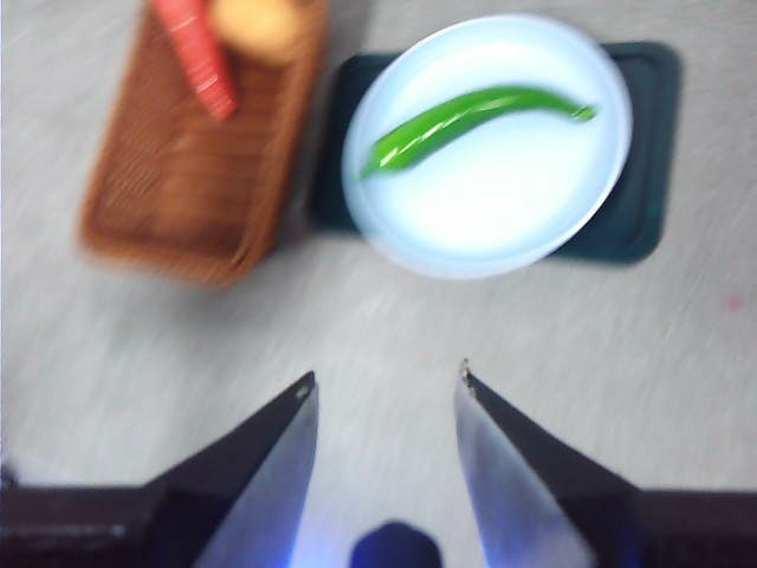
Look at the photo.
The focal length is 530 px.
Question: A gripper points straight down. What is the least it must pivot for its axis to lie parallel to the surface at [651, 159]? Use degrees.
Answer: 82

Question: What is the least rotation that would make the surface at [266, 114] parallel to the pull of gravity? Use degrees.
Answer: 88

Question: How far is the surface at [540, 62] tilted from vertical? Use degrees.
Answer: 61

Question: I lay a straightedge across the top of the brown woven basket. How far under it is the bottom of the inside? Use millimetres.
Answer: 55

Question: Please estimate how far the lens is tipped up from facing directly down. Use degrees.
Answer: 25

